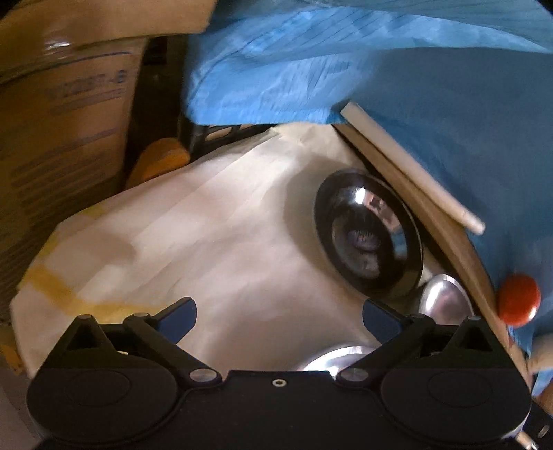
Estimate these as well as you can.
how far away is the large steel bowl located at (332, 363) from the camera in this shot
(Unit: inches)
7.2 inches.
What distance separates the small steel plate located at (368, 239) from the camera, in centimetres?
28.7 centimetres.
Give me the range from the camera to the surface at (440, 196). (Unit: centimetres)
24.8 centimetres.
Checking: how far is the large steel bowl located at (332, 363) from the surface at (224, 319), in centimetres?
9.1 centimetres.
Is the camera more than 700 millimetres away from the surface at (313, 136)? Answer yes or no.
No.
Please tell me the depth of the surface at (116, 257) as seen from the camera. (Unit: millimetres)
155 millimetres.
